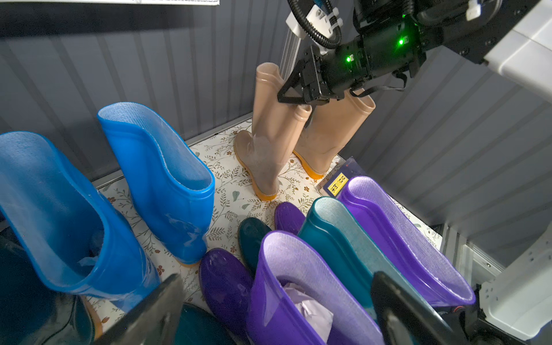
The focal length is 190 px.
Teleop here — fingers closer to the bright blue rain boot at (171,181) or the beige boot at (338,118)? Answer: The bright blue rain boot.
